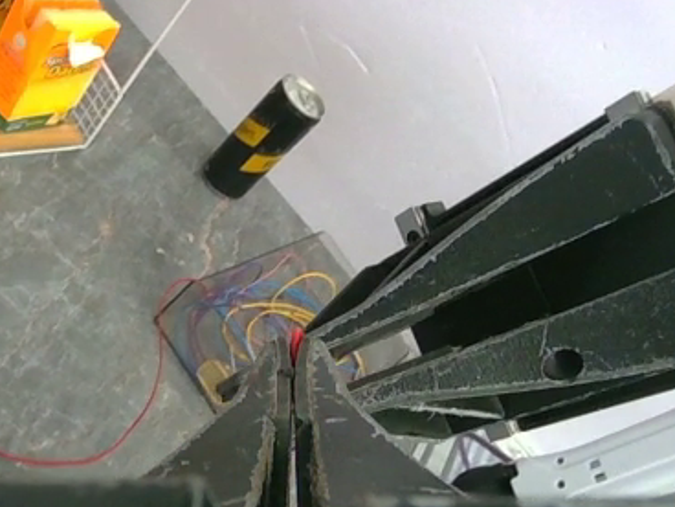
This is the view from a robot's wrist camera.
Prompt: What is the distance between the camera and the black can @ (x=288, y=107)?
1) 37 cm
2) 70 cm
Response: 2

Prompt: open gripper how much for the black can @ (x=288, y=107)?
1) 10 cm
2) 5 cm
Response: 2

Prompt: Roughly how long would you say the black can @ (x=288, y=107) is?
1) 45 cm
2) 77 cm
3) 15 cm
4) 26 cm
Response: 3

